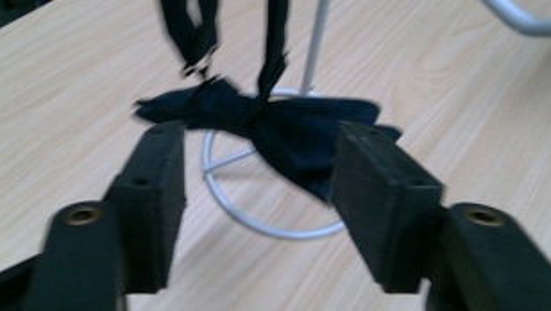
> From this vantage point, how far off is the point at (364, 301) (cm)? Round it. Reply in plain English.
The point at (364, 301) has a depth from the camera of 26 cm.
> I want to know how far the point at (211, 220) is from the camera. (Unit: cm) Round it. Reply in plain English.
Looking through the camera, the point at (211, 220) is about 27 cm away.
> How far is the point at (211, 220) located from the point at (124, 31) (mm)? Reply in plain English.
The estimated distance from the point at (124, 31) to the point at (211, 220) is 228 mm.
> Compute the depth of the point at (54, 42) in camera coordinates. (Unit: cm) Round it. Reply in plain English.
Relative to the camera, the point at (54, 42) sits at a depth of 36 cm.
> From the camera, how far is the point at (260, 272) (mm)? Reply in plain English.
Measured from the camera, the point at (260, 272) is 258 mm away.
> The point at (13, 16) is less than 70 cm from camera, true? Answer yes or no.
no
